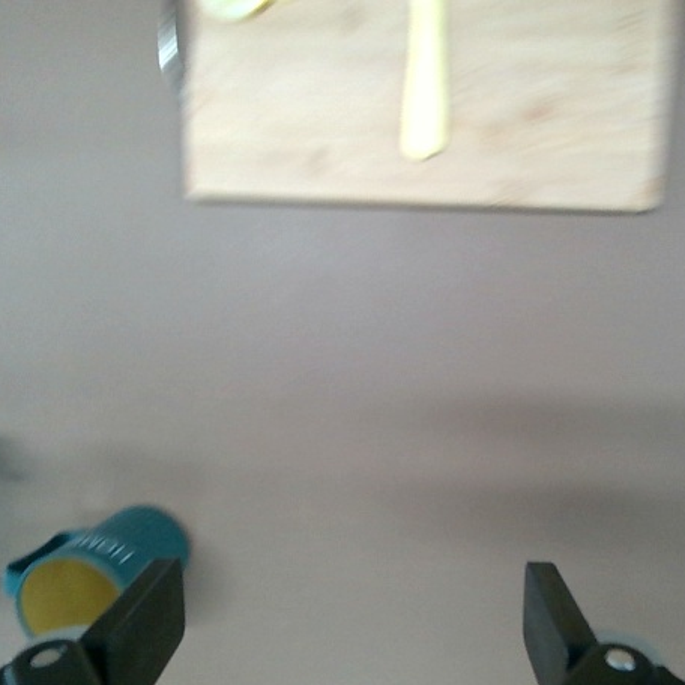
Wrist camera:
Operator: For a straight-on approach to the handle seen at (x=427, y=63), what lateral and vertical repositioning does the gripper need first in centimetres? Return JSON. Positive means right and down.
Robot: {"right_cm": 3.3, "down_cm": -23.6}
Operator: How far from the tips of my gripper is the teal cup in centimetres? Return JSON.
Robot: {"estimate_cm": 33.2}
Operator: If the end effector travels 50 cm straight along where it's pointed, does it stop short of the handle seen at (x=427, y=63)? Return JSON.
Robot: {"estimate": false}
